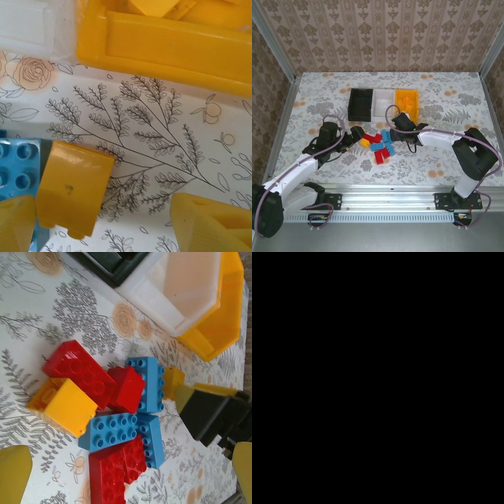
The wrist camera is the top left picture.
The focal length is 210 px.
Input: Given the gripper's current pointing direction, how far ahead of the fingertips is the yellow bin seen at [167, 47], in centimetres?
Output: 3.1 cm
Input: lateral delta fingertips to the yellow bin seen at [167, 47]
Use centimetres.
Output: right by 3.0 cm
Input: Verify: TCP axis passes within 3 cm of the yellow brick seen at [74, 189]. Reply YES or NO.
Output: YES
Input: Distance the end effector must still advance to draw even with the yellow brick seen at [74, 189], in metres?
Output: 0.007 m
